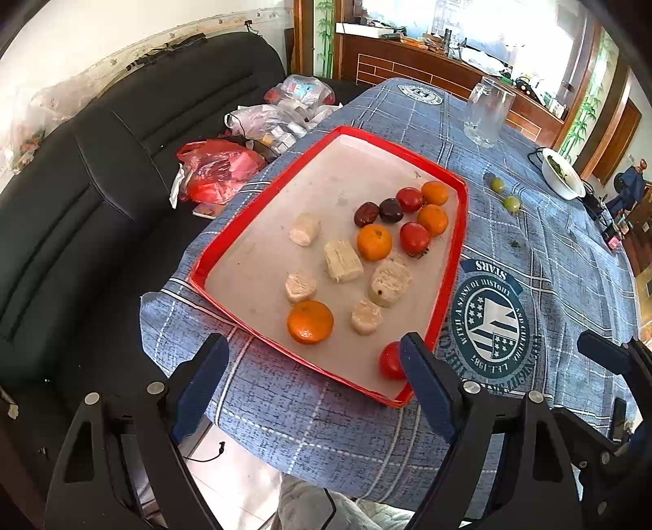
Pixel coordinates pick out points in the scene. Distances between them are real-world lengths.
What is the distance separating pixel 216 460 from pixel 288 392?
0.65 meters

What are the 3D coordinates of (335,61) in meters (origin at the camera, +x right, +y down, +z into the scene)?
(0.121, -1.130, 1.034)

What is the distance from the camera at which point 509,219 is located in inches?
11.25

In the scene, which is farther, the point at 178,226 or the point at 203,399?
the point at 178,226

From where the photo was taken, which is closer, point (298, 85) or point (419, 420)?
point (419, 420)

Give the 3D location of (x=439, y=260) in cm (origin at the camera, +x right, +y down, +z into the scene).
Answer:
(13.7, -0.7, 24.8)

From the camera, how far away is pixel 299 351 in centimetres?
19.7

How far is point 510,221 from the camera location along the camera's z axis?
0.28 metres

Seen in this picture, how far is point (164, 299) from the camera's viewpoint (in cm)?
21.6

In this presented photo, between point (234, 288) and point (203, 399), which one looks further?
point (234, 288)

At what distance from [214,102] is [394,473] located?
111.9 centimetres

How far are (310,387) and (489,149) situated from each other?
1.851 ft

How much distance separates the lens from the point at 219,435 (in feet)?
1.89

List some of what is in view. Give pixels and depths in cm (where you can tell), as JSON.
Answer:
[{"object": "red-rimmed tray", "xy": [264, 203], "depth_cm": 25.5}, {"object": "black sofa", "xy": [82, 203]}, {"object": "glass mug", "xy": [487, 113]}, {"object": "white bowl", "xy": [563, 175]}]

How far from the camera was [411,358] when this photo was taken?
0.10 metres

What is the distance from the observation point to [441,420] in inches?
2.46

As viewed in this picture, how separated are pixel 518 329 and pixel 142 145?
3.278ft

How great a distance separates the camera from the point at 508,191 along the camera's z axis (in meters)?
0.33
